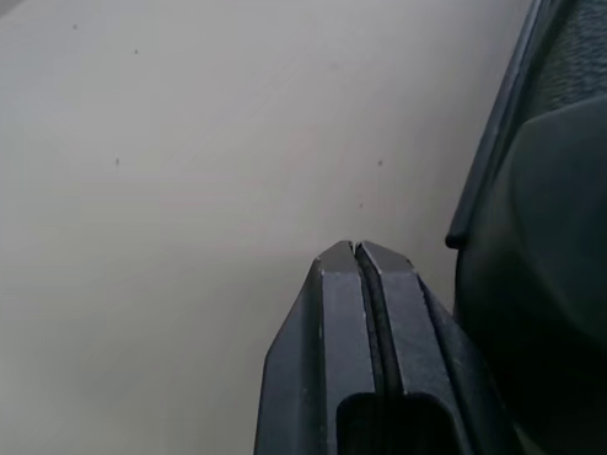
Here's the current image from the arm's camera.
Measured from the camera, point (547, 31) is 3 inches away.
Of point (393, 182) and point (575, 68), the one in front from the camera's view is point (575, 68).
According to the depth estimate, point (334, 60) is 6 inches from the camera.
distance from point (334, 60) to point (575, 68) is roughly 3 inches
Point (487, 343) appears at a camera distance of 3 inches.
